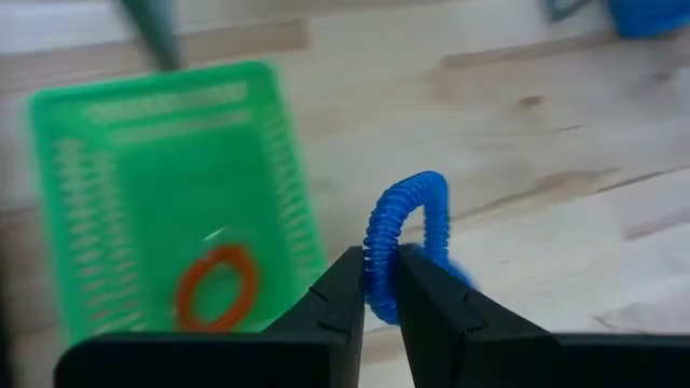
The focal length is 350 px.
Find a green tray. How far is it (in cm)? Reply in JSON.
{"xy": [174, 177], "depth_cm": 21.1}
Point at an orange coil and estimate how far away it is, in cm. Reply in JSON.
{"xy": [229, 254], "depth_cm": 21.0}
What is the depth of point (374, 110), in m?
0.242
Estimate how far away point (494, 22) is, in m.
0.273
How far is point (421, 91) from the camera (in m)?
0.251
